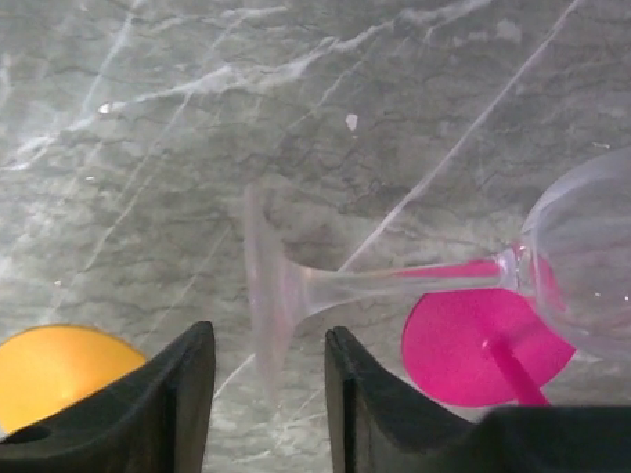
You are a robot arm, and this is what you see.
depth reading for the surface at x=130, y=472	2.4 inches
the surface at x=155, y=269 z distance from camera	7.8 inches
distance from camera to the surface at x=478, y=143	7.4 inches
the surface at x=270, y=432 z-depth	9.4 inches
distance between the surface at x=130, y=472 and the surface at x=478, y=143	6.2 inches
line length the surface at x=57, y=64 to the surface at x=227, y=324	4.2 inches
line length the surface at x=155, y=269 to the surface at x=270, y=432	3.7 inches
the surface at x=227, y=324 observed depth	8.3 inches
